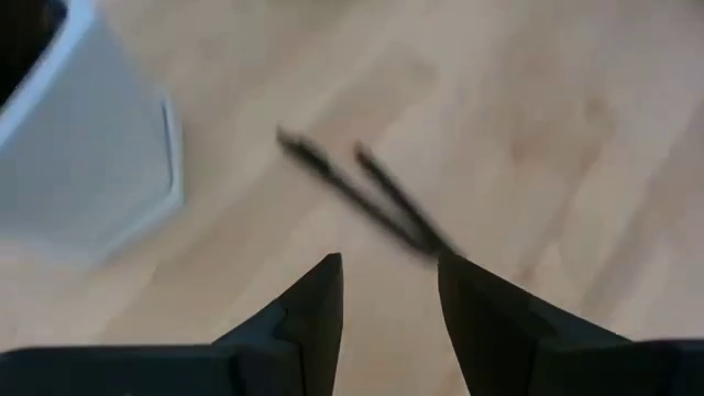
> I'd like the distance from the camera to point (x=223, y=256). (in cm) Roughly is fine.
23 cm
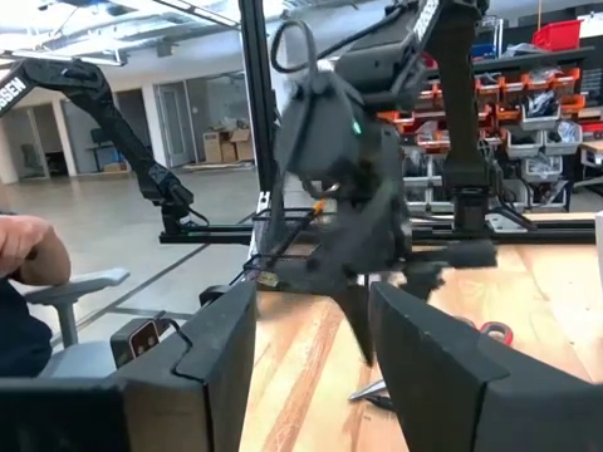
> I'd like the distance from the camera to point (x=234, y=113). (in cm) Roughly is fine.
495 cm
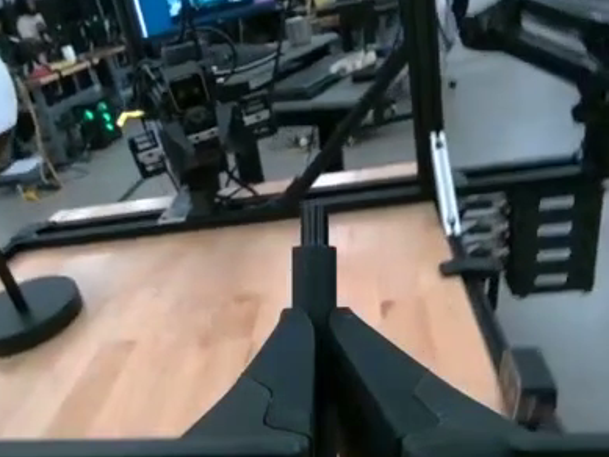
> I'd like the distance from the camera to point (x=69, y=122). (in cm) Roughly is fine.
480 cm
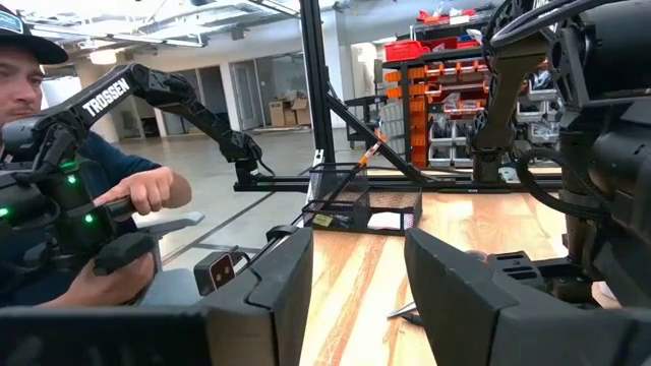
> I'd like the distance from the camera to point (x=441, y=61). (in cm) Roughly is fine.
224 cm
